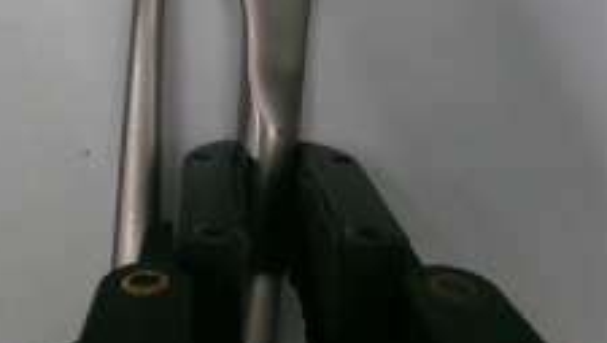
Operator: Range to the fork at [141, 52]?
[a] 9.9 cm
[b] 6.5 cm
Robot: [a]
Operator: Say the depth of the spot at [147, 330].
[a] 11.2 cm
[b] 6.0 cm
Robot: [b]
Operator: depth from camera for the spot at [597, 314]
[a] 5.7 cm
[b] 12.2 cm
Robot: [b]
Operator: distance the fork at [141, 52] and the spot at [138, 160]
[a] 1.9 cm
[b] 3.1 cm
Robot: [a]
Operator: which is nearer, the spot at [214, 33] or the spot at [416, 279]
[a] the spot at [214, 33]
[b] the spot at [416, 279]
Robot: [b]
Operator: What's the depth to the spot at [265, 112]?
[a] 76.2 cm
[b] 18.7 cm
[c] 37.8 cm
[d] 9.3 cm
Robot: [d]
